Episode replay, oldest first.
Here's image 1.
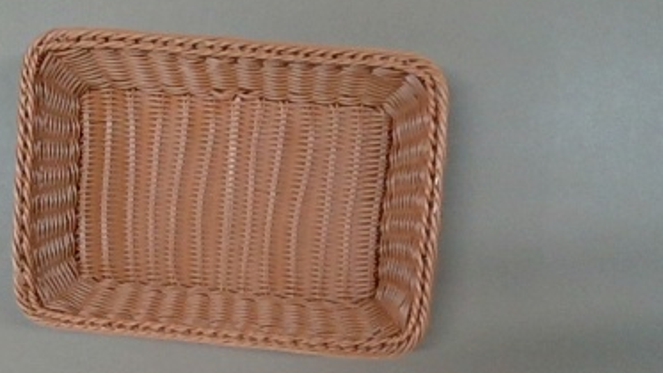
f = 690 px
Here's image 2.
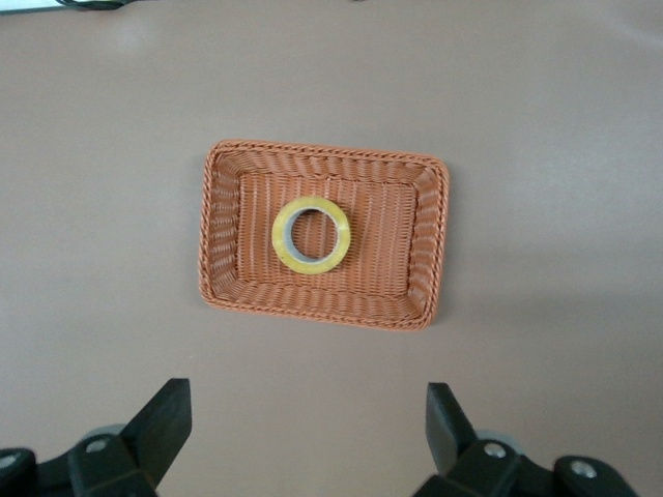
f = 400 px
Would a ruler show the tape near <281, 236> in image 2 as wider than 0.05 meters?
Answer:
yes
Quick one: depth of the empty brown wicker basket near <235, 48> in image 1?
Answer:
Close to 0.549 meters.
